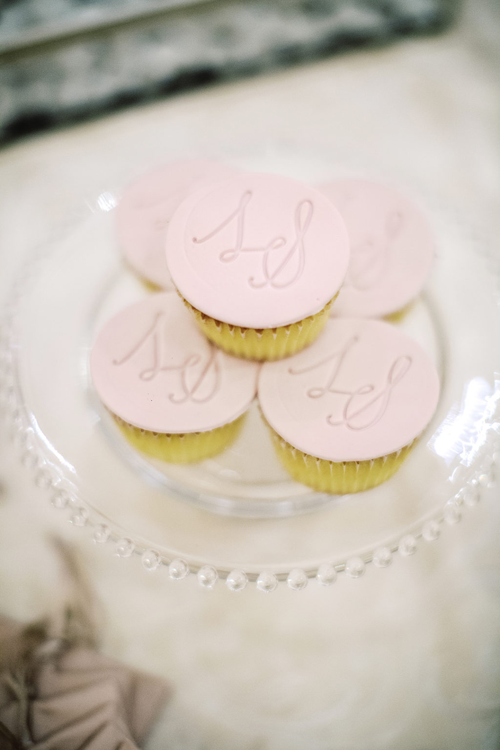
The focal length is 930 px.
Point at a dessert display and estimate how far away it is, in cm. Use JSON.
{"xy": [277, 320], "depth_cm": 33.1}
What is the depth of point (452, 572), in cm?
36.9
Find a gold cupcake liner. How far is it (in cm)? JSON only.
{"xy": [263, 336], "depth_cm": 33.9}
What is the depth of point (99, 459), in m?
0.356
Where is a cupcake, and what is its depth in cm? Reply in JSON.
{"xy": [258, 262], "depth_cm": 33.6}
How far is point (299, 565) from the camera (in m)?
0.323
